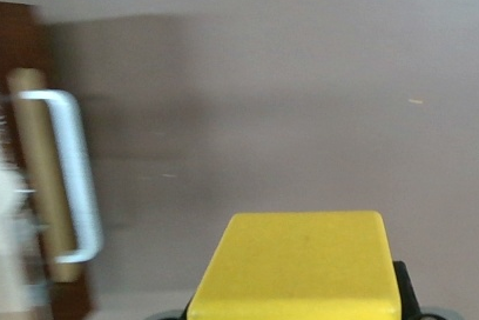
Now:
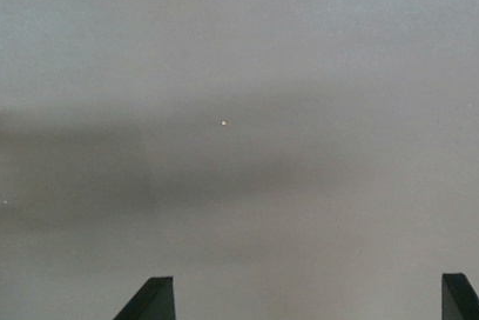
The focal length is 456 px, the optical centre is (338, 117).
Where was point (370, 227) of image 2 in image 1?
out of view
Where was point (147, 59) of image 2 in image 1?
[336, 24]
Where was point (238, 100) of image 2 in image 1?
[434, 74]
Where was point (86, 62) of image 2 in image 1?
[268, 25]
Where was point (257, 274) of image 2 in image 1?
[432, 270]
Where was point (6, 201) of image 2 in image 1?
[166, 174]
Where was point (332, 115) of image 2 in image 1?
out of view
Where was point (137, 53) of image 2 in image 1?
[326, 17]
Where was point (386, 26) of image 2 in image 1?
out of view
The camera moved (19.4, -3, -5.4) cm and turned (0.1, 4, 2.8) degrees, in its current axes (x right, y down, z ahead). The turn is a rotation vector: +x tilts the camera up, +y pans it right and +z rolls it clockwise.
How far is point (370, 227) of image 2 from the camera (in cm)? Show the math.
In image 1: out of view, so can't triangulate
Depth by eye: about 60.0 cm
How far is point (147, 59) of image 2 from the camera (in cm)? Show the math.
In image 1: (336, 24)
Lens distortion: small
With the camera's turn undone = (336, 24) rotated by (-0.1, -4, -2.8) degrees = (300, 26)
Shift in x = 300 - 147 = 153 px
Pixels from centre = 300 - 338 = -38 px
Depth = (focal length * move right - pixels from centre * move ahead) / shift = (456 * 19.4 - (-38) * (-5.4)) / 153 = (8846.4 - 205.2) / 153 = 8641.2 / 153 = 56.5 cm
